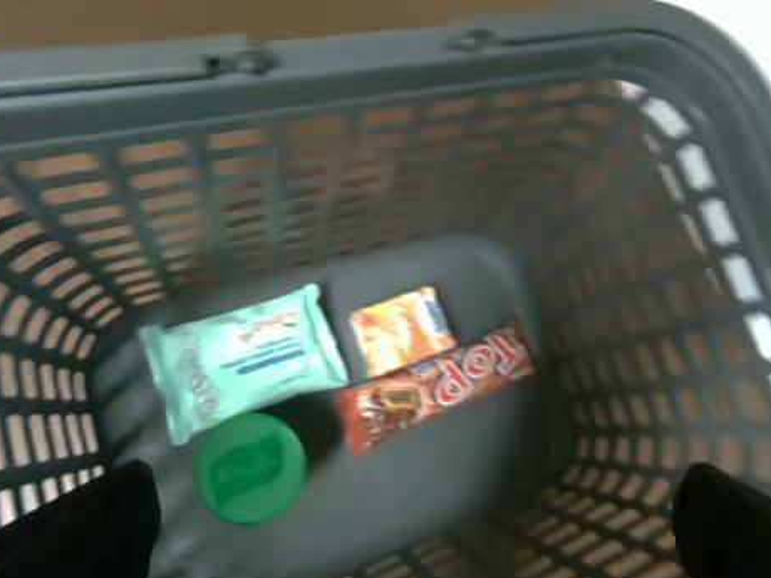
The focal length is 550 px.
To avoid crossing, the arm entering from the image's right edge should take which object, the brown-orange snack bar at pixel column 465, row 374 or the green lid?
Options: the green lid | the brown-orange snack bar
Answer:
the brown-orange snack bar
If a caption for this image read 'the brown-orange snack bar is on the right, the green lid is on the left', would the caption contain an error?
Options: yes | no
Answer:
no
